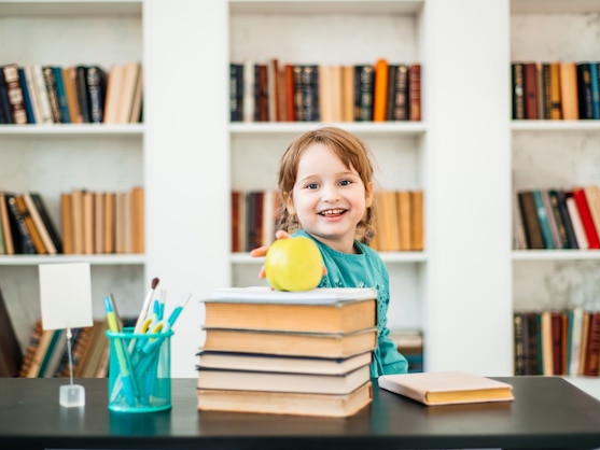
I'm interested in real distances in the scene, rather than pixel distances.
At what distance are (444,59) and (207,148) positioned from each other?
0.99 meters

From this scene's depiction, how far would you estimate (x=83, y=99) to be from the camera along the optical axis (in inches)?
124

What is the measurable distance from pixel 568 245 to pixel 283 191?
1834 mm

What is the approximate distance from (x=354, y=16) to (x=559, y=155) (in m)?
1.08

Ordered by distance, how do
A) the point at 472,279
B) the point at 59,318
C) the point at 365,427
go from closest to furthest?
the point at 365,427 < the point at 59,318 < the point at 472,279

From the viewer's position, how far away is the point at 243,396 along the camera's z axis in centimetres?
109

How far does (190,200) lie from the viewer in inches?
121

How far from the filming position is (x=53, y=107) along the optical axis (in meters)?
3.16

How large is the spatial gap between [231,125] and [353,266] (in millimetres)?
1554

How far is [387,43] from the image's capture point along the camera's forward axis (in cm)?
339

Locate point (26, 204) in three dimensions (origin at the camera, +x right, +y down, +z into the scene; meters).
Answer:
(-1.10, -0.08, 3.14)

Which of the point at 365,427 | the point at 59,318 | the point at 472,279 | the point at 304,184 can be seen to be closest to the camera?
the point at 365,427

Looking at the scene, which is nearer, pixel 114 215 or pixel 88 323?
pixel 88 323

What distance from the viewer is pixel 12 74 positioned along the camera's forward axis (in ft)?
10.3

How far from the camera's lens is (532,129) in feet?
10.6

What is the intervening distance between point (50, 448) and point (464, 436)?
528 mm

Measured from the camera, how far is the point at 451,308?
121 inches

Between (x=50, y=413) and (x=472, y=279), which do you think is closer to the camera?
(x=50, y=413)

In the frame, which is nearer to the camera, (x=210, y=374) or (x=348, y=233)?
(x=210, y=374)

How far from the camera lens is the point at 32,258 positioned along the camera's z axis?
307 centimetres

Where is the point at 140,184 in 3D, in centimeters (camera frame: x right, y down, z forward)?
(-69, -18, 339)

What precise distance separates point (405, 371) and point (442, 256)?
1482mm

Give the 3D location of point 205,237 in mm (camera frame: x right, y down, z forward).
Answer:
(-372, 49, 3073)
